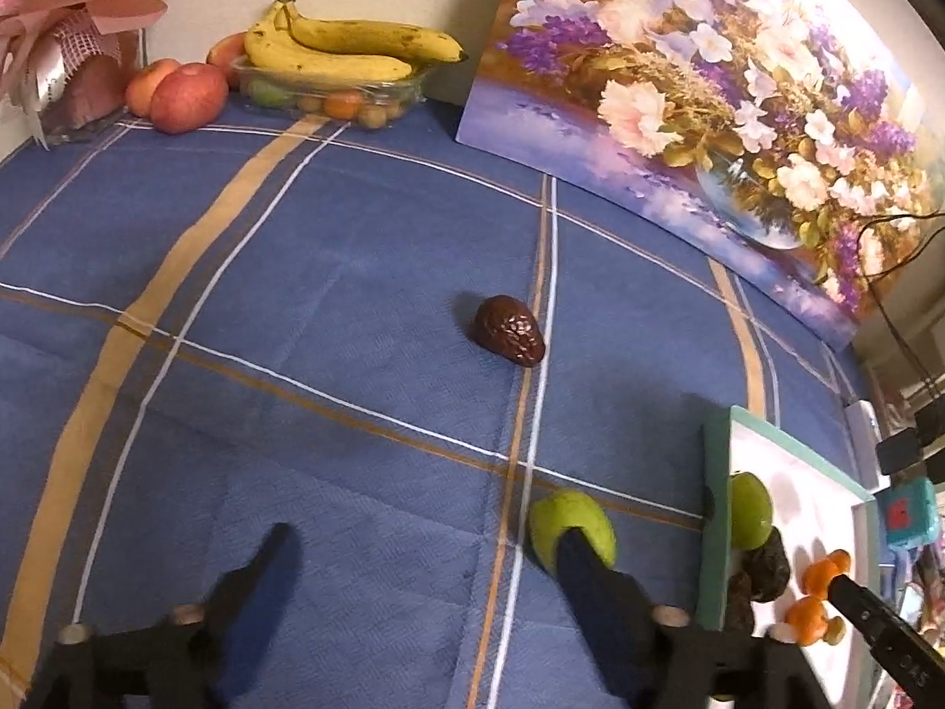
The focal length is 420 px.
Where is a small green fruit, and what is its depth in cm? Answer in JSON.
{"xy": [568, 507], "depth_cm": 17.2}
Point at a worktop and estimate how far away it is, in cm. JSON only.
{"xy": [279, 316], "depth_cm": 21.6}
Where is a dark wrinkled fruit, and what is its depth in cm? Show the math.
Location: (511, 330)
Edge pixels: (476, 311), (545, 346)
Size in the image = sqrt((545 - 476)^2 + (346 - 311)^2) = 77 px
Physical size: about 4.2 cm
Depth = focal length * physical size / size in the image = 420 * 4.2 / 77 = 22.9 cm
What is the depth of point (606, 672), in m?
0.068
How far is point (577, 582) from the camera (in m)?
0.089
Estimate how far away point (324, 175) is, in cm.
27.3
